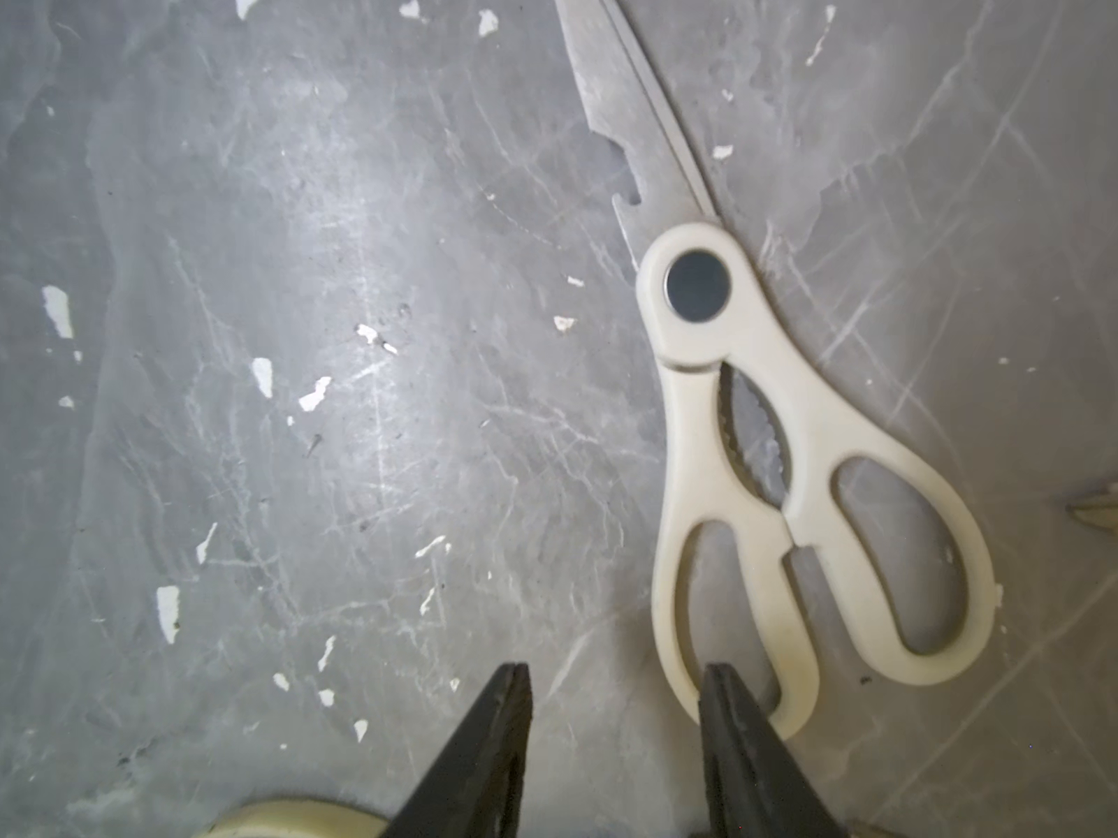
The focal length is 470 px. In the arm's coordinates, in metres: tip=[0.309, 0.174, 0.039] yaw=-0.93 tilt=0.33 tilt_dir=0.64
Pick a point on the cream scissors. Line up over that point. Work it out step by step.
Cream scissors: pixel (711, 324)
Spot straight below the gripper: (609, 593)
Gap right in the picture ≈ 0.026 m
Gap up in the picture ≈ 0.070 m
Picture right, in the arm's axes = (cos(yaw), sin(yaw)) = (cos(-0.93), sin(-0.93)) = (0.598, -0.802)
Picture up, in the arm's axes = (-sin(yaw), cos(yaw)) = (0.802, 0.598)
Move = gap right × picture right + gap up × picture up = 0.026 × (0.598, -0.802) + 0.070 × (0.802, 0.598) = (0.072, 0.021) m
Goal = tip + move = (0.309, 0.174) + (0.072, 0.021) = (0.381, 0.195) m
Distance to move = √(0.072² + 0.021²) = 0.075 m
Already lined up (within 0.02 m)? 0.075 ≥ 0.02, so no
